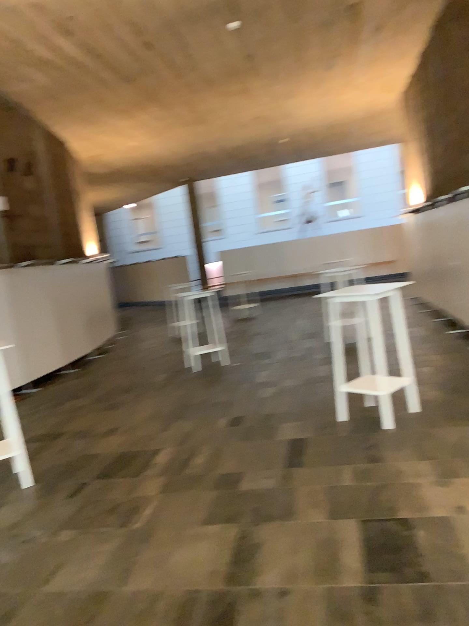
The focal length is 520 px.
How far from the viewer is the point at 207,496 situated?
3.56m

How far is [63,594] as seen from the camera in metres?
2.70

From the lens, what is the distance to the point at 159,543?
10.0ft

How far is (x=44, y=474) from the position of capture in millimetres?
4375

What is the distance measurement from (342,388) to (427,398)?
87 centimetres

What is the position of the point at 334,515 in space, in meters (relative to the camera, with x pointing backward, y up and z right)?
(-3.07, -1.25, 0.60)

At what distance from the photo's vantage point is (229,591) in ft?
8.27

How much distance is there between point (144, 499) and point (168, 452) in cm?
82

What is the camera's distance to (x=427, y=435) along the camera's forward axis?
4.08 meters

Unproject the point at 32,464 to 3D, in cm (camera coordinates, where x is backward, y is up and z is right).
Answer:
(-467, -143, -182)

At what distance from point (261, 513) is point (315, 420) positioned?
1.69 meters

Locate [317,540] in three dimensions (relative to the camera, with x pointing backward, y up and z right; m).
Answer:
(-2.84, -1.29, 0.46)

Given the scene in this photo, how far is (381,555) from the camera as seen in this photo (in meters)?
2.62

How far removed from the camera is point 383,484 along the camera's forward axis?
337 cm

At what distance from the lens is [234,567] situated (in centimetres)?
270
